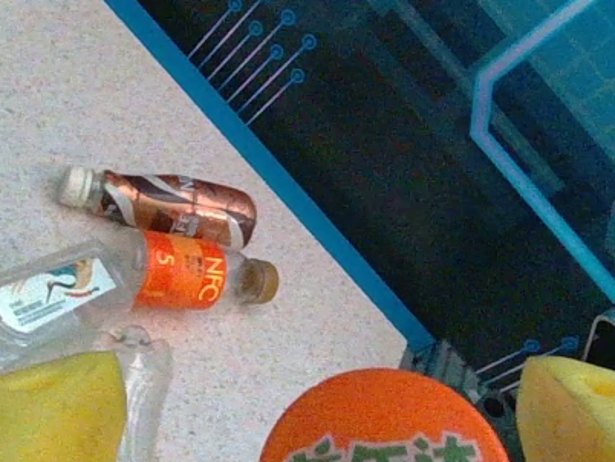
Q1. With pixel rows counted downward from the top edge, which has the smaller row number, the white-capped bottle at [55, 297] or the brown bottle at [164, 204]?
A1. the brown bottle

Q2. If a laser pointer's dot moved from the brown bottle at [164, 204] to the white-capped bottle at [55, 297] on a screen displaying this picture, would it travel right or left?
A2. left

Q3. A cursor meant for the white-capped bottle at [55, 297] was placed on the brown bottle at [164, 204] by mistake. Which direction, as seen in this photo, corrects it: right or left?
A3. left

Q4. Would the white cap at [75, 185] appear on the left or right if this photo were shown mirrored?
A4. right

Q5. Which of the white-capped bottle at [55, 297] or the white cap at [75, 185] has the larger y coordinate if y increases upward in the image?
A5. the white cap

